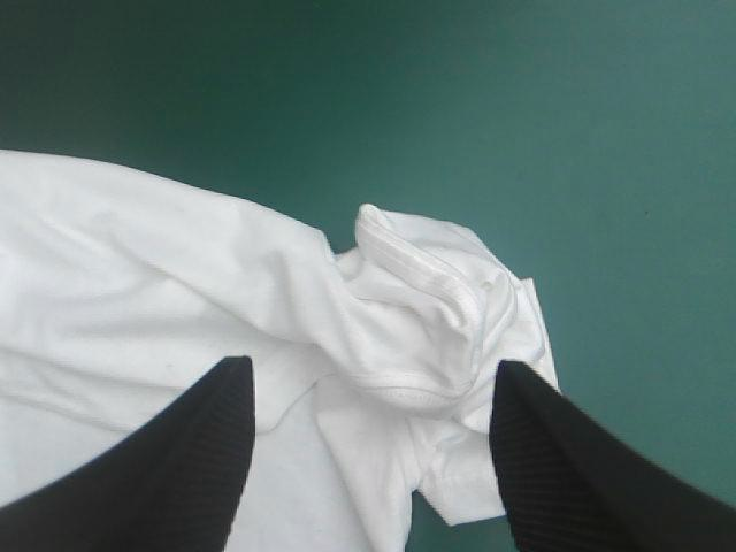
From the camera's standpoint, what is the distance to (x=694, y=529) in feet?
0.209

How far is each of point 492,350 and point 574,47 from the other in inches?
7.16

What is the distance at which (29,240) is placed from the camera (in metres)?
0.319

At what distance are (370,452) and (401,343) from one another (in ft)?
0.209

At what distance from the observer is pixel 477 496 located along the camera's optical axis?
27.7cm

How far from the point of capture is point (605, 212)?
1.031ft

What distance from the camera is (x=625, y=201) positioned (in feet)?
1.029

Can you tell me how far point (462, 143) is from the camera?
1.083 feet

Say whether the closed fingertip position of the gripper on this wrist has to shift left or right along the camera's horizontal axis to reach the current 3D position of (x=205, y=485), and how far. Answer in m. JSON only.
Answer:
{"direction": "left", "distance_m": 0.027}

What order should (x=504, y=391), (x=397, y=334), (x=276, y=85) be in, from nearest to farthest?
(x=504, y=391)
(x=397, y=334)
(x=276, y=85)

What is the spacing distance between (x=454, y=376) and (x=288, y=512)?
0.119 m

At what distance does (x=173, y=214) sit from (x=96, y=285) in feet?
0.209

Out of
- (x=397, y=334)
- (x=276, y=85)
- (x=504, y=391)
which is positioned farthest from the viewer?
(x=276, y=85)

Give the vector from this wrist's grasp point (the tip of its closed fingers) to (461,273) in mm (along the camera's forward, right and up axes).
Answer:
(140, 43, 21)

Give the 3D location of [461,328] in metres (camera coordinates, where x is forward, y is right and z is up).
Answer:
(0.247, 0.041, -0.034)

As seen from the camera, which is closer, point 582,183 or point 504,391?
point 504,391

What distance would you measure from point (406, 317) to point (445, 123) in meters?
0.128

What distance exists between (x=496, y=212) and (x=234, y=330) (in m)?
0.163

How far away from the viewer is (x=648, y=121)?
1.041 ft

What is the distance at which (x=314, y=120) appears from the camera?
1.126ft

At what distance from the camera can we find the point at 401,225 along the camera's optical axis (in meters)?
0.296

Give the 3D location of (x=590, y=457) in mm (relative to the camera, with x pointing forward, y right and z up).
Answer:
(82, 32, -30)

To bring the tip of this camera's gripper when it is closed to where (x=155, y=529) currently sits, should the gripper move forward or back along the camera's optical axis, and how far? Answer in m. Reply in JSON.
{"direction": "back", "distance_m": 0.052}

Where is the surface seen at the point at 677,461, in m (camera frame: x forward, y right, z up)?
(0.288, 0.156, -0.107)

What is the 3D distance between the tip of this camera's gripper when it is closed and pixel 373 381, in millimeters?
144
